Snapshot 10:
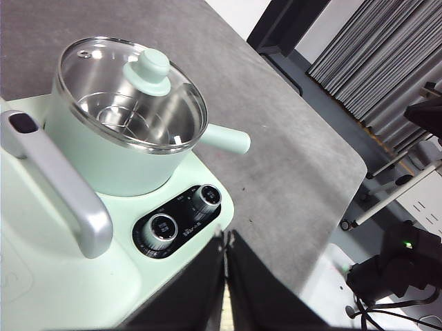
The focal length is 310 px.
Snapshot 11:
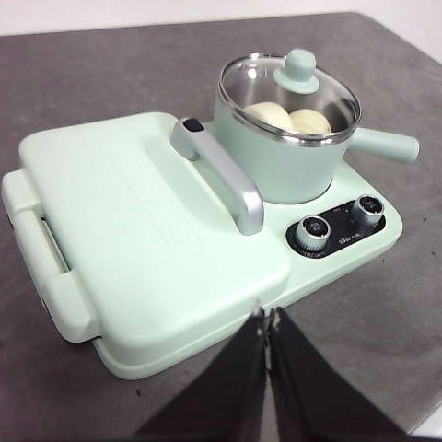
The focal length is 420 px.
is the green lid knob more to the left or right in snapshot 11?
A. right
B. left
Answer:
A. right
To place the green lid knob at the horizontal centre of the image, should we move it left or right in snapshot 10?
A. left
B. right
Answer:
B. right
